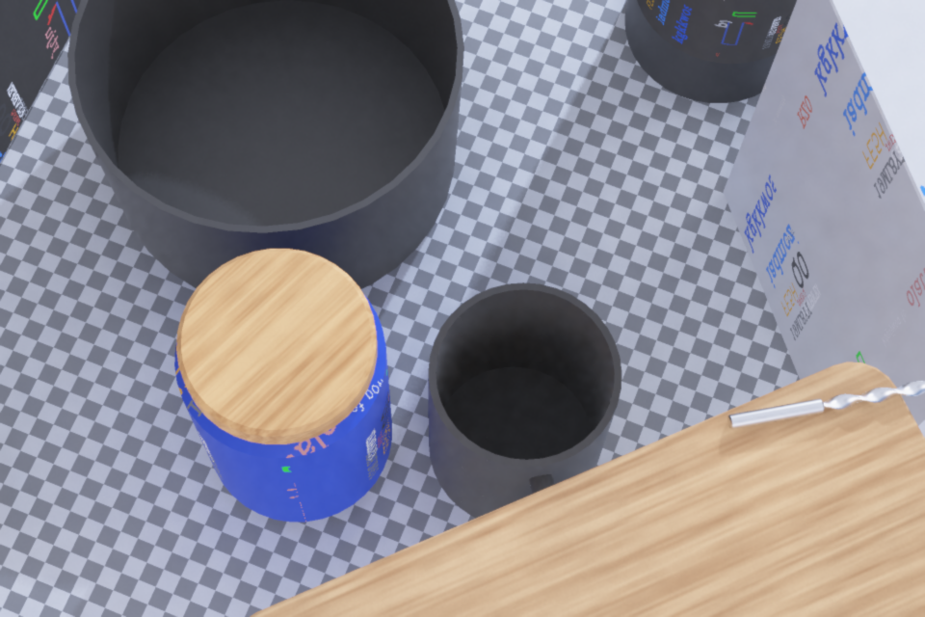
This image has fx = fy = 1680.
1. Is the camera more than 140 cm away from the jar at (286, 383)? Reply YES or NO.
NO
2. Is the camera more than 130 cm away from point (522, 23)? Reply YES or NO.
NO
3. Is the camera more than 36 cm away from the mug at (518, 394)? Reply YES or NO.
YES
